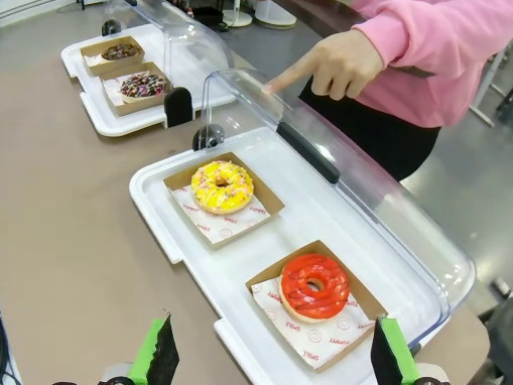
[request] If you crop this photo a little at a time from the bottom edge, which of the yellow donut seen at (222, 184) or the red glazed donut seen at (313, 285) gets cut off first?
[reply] the red glazed donut
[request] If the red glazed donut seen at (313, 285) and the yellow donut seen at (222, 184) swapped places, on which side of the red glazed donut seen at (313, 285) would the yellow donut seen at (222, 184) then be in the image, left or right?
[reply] right
